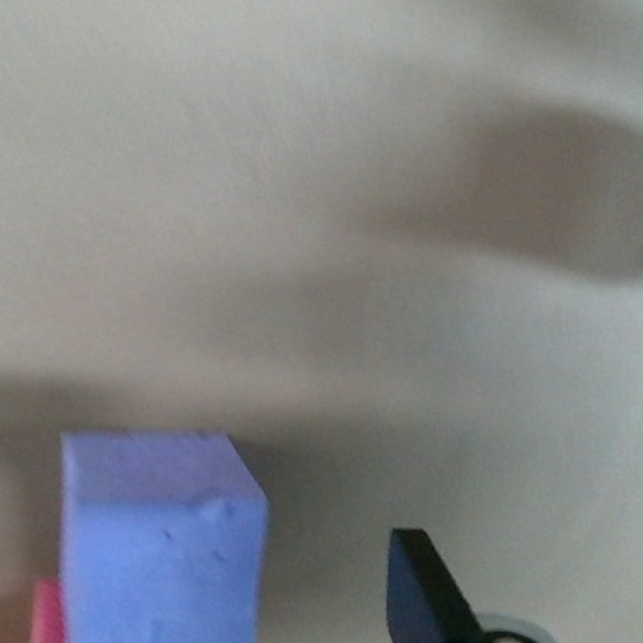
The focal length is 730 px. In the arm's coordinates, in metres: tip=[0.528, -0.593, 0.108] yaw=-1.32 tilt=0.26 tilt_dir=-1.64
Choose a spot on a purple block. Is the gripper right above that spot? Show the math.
Purple block: pixel (163, 546)
Spot straight below the gripper: (122, 410)
Offset right in the image ≈ 0.004 m
Offset up in the image ≈ -0.018 m
Image right, in the arm's axes = (cos(yaw), sin(yaw)) = (cos(-1.32), sin(-1.32)) = (0.248, -0.969)
Image up, in the arm's axes = (-sin(yaw), cos(yaw)) = (0.969, 0.248)
Move = offset right × image right + offset up × image up = 0.004 × (0.248, -0.969) + (-0.018) × (0.969, 0.248) = (-0.016, -0.008) m
Goal = tip + move = (0.528, -0.593) + (-0.016, -0.008) = (0.512, -0.601) m
Distance to move = √((-0.016)² + (-0.008)²) = 0.018 m
Lined up (within 0.02 m)? 0.018 < 0.02, so yes
